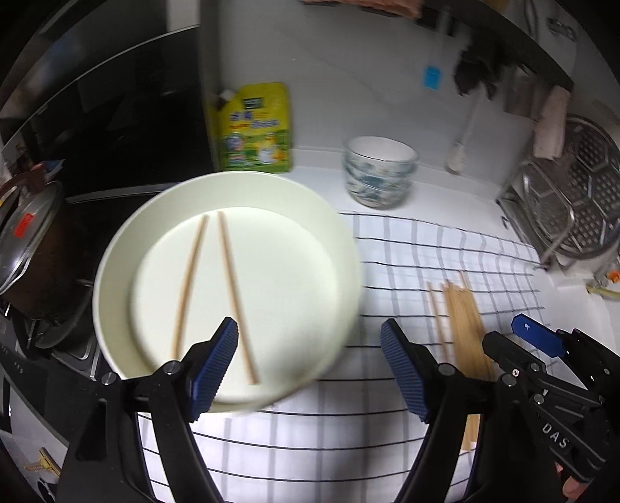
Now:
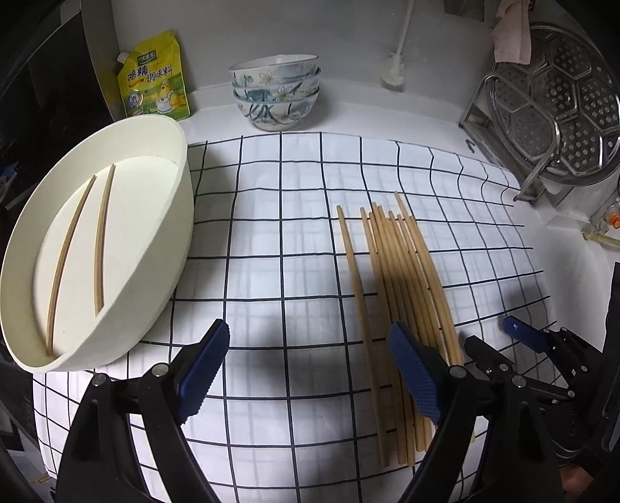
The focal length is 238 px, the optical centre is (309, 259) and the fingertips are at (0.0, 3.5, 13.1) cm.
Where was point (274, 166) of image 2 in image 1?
[382, 244]
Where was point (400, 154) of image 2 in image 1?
[463, 239]
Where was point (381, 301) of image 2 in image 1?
[454, 347]
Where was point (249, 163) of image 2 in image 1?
[364, 239]
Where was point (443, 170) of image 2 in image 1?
[489, 251]
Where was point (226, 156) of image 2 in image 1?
[347, 229]
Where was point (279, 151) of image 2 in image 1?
[385, 231]
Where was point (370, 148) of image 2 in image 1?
[444, 235]
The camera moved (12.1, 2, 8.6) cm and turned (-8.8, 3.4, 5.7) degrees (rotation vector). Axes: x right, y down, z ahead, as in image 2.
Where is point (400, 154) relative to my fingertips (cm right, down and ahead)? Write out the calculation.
Match in image 1: (463, 239)
Lens distortion: too large to triangulate
Depth by eye ~ 25.4 cm
Right of the camera ~ 11.1 cm
Down from the camera ~ -12.9 cm
From the fingertips = (right, down, depth) - fingertips = (11.1, -12.9, 25.4) - (0.0, 3.5, 13.1) = (11.1, -16.4, 12.3) cm
Would the fingertips close on that exact spot? no
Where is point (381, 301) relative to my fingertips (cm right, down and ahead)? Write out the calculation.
Match in image 1: (454, 347)
Lens distortion: too large to triangulate
Depth by eye ~ 19.1 cm
Right of the camera ~ 6.0 cm
Down from the camera ~ 3.5 cm
From the fingertips = (right, down, depth) - fingertips = (6.0, 3.5, 19.1) - (0.0, 3.5, 13.1) = (6.0, 0.0, 6.0) cm
Would the fingertips close on that exact spot? no
